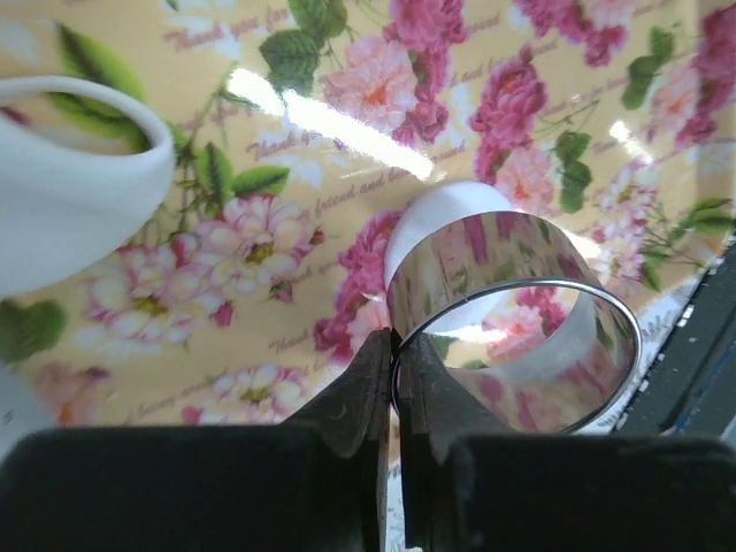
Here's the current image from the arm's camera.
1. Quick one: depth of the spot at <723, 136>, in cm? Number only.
22.1
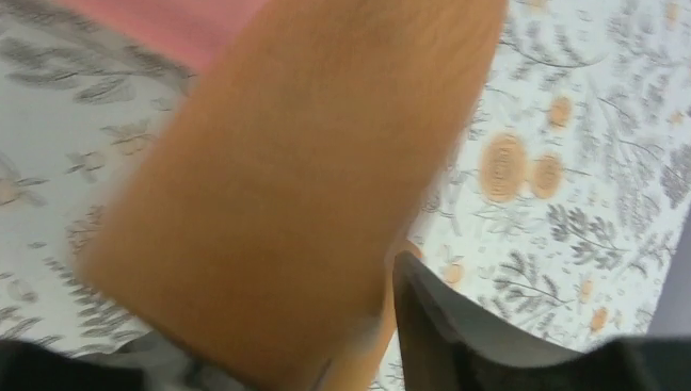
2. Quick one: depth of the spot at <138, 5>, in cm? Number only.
15.2
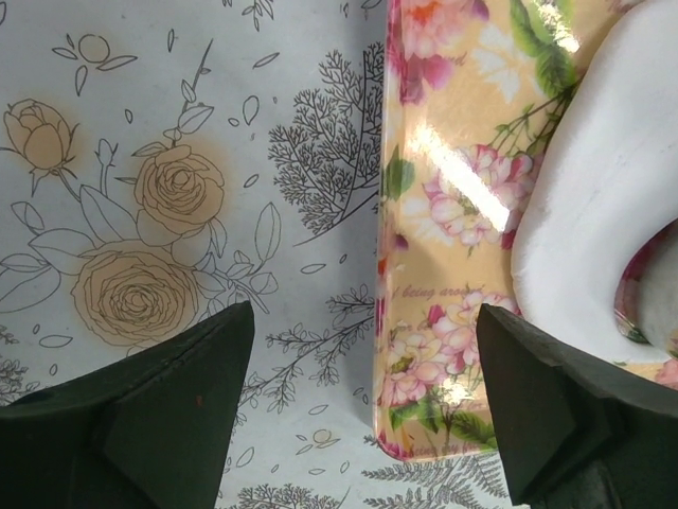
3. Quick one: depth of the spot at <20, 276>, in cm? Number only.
15.0
